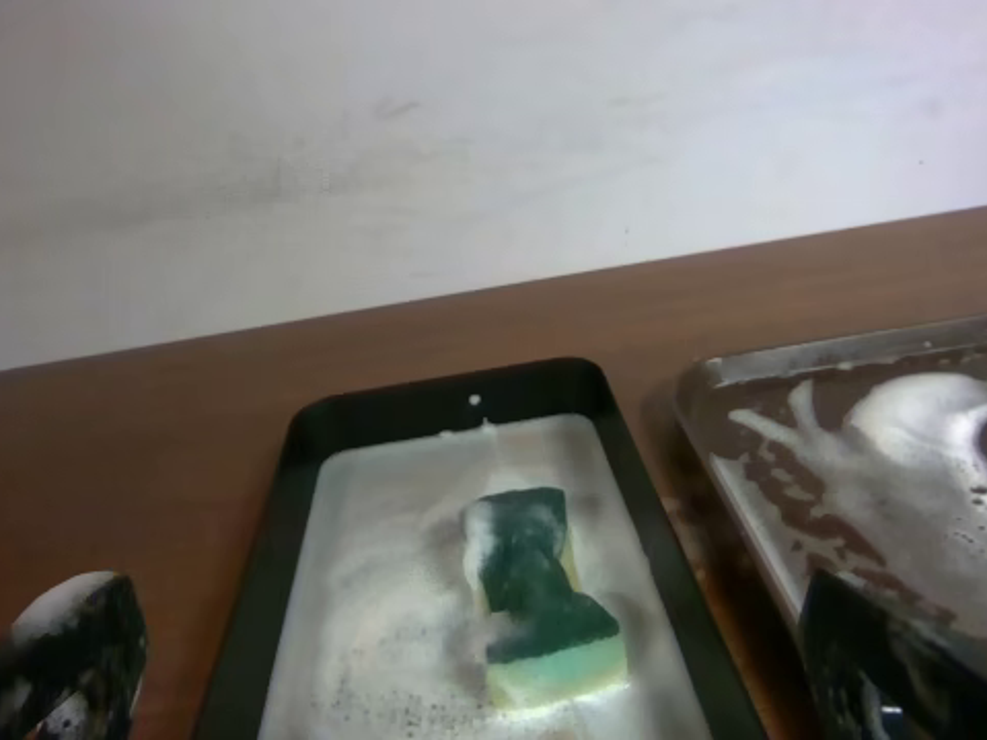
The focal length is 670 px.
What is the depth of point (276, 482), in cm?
35.6
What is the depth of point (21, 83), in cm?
52.3
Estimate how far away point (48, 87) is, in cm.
52.5
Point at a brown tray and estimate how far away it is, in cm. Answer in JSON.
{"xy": [916, 451], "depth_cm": 34.6}
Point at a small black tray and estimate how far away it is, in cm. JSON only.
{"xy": [554, 387], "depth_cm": 41.2}
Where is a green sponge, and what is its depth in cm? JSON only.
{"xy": [554, 654], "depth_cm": 24.6}
